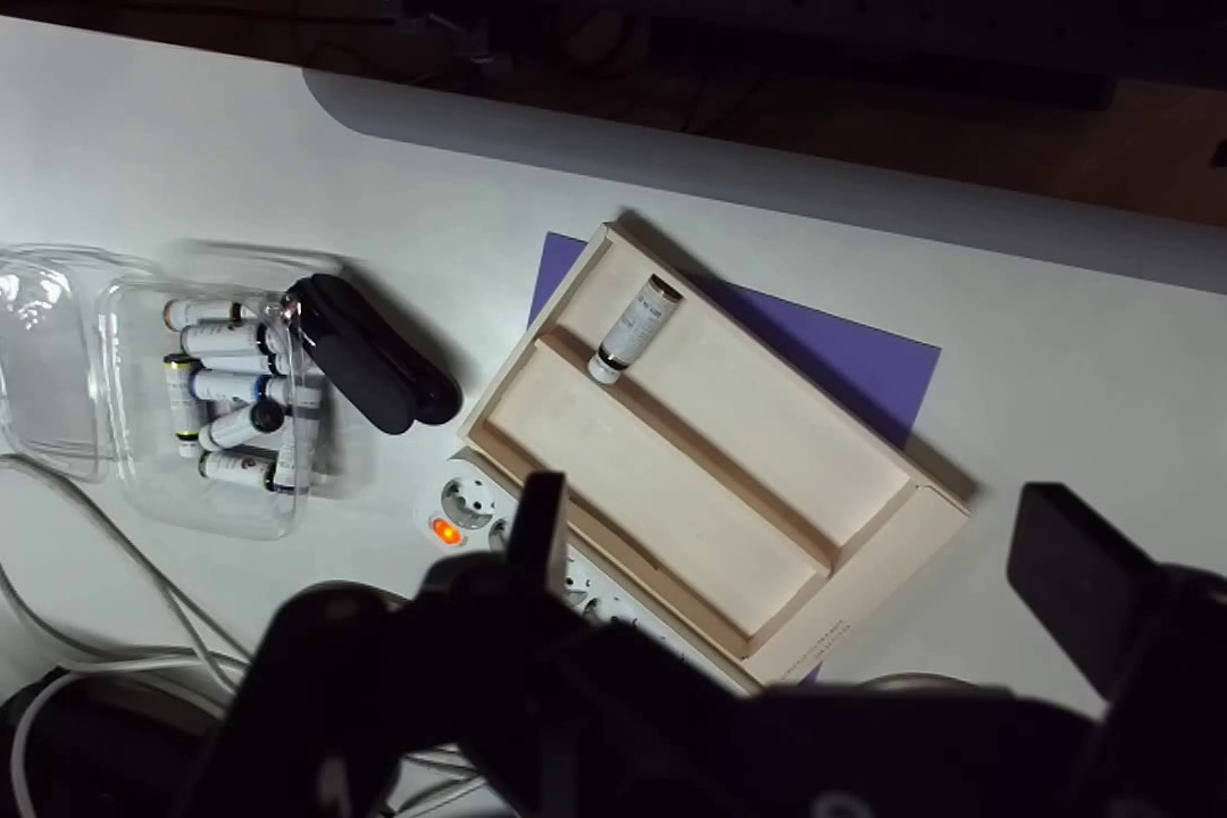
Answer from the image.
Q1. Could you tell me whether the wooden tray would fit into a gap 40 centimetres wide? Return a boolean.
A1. true

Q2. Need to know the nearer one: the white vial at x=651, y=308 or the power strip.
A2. the white vial

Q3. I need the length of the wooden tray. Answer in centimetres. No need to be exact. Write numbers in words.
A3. twenty-nine centimetres

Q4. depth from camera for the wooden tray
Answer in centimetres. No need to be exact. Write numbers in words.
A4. fifty-four centimetres

